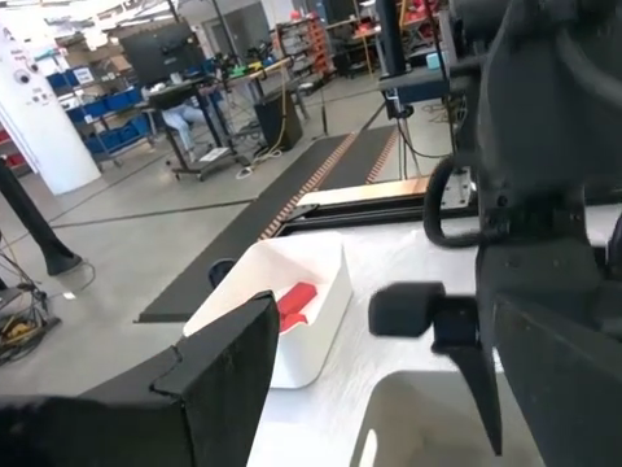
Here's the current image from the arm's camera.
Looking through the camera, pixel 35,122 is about 5.08 m away.
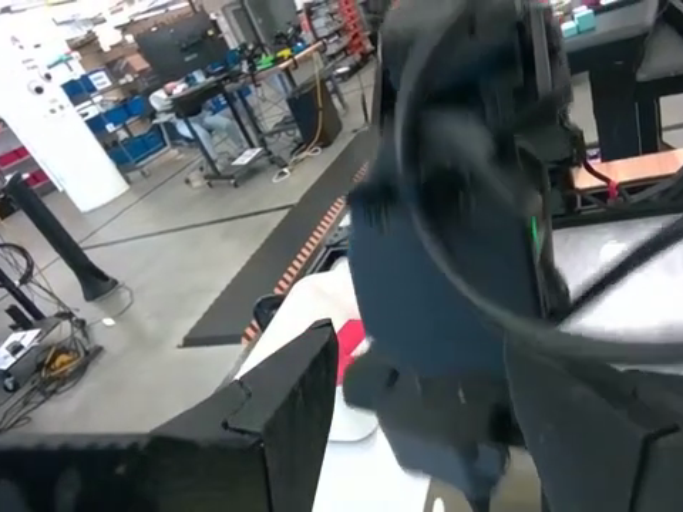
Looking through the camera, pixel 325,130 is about 4.47 m away.
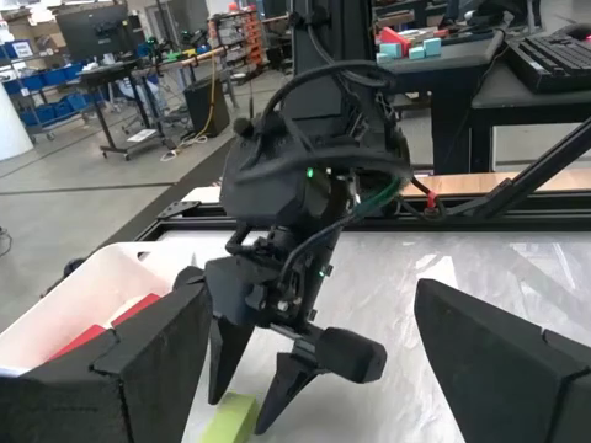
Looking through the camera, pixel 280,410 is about 0.31 m away.
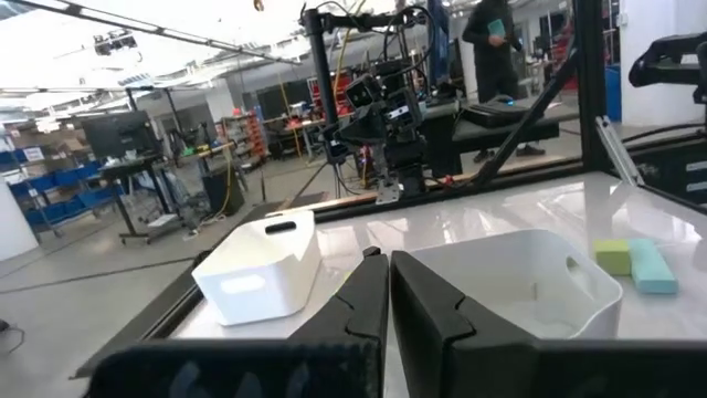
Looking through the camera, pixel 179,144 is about 4.27 m away.
